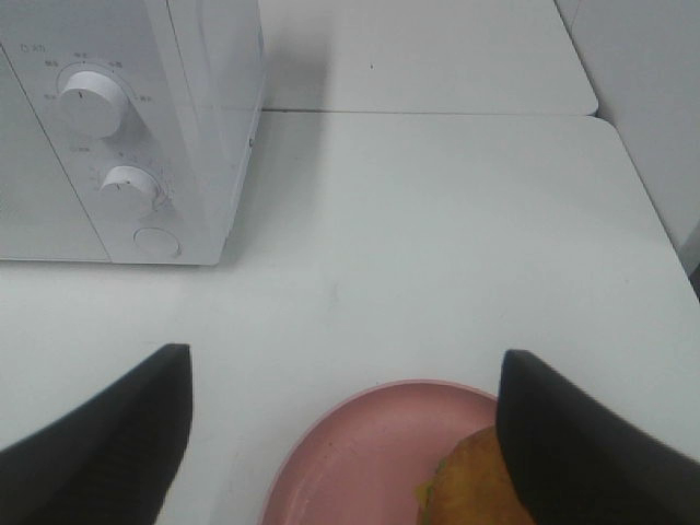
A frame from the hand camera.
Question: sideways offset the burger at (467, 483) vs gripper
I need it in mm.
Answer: right 61mm

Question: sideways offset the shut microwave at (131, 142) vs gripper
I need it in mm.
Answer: left 140mm

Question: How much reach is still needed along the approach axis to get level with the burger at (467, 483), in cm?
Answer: 11.3cm

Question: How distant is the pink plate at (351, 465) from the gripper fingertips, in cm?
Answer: 27.0cm

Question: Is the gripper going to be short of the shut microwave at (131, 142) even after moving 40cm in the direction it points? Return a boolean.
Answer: false

